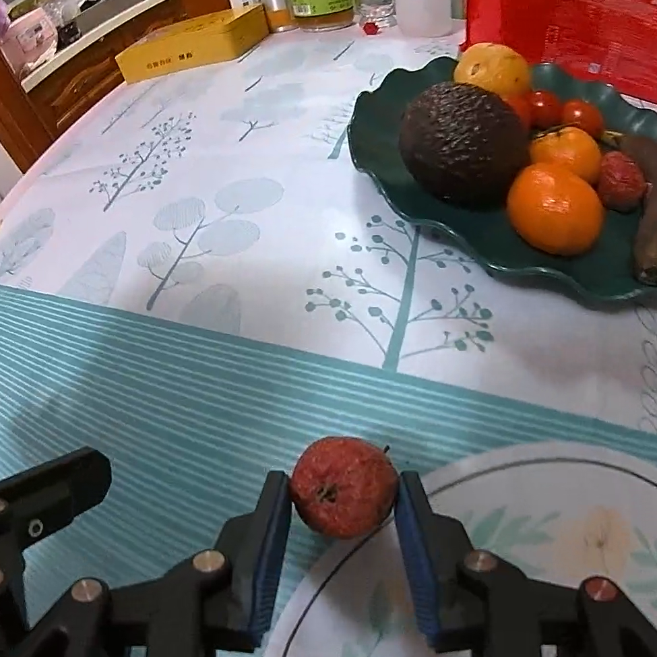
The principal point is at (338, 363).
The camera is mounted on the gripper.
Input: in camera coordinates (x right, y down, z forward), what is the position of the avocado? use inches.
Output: (2.0, -3.9, 6.0)
